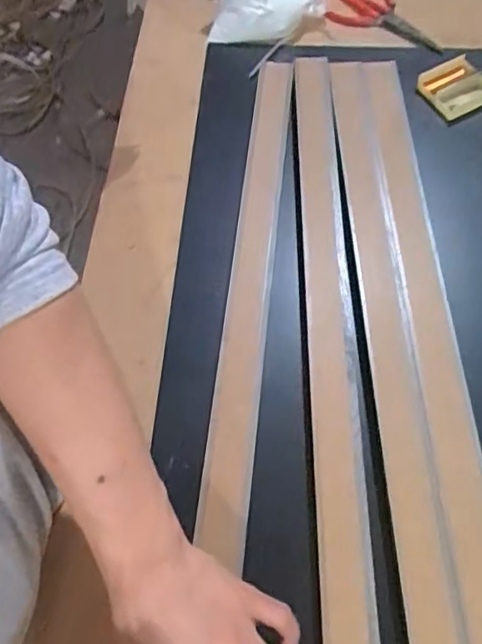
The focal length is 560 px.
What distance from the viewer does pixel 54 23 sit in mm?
2166

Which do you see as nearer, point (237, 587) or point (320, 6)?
point (237, 587)

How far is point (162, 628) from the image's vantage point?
1.108 ft

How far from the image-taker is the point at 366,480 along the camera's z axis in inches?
18.26

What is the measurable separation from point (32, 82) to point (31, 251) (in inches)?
75.31

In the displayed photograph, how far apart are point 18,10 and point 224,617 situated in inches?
98.26

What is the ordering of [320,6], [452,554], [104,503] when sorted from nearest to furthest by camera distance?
[104,503]
[452,554]
[320,6]

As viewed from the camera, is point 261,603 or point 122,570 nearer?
point 122,570

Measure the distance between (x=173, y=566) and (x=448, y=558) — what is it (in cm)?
21.1

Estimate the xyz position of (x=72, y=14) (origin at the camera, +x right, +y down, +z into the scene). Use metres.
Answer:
(-0.630, -1.146, 2.115)

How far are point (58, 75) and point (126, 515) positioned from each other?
2367mm

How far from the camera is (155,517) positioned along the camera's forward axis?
35.3cm

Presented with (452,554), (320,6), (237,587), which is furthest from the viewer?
(320,6)

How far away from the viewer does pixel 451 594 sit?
0.412 m

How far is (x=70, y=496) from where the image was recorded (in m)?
0.336

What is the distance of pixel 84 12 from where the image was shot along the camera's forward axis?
2.103 meters

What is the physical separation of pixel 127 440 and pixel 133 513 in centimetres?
4.4

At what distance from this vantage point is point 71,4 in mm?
2119

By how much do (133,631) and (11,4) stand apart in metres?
2.518

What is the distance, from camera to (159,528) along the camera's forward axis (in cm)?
35.4

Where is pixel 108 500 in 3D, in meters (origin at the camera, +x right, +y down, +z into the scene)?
(-0.080, 0.108, 0.339)

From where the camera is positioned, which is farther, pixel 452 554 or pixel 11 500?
pixel 452 554

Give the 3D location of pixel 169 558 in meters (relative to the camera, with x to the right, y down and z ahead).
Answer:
(-0.045, 0.150, 0.354)
